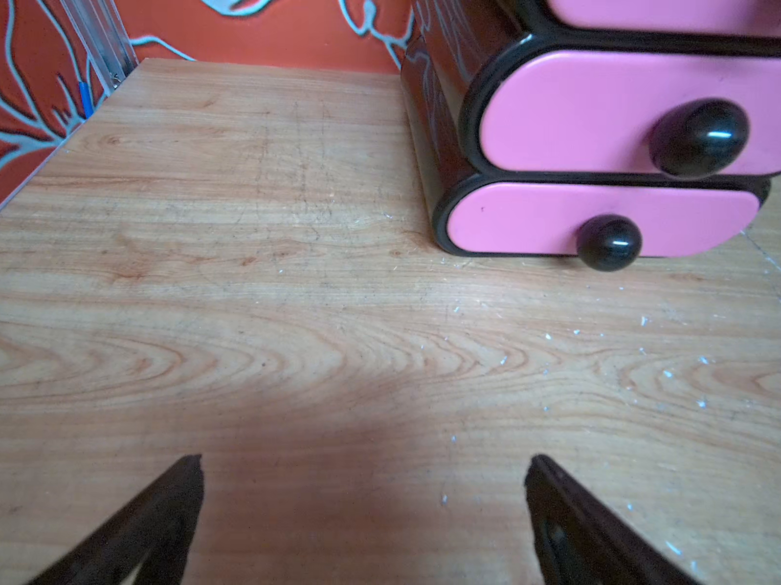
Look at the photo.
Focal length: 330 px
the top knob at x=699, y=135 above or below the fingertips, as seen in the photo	above
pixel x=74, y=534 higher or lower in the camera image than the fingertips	lower
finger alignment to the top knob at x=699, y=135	right 5.5 in and up 3.1 in
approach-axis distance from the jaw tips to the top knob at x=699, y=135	3.3 in
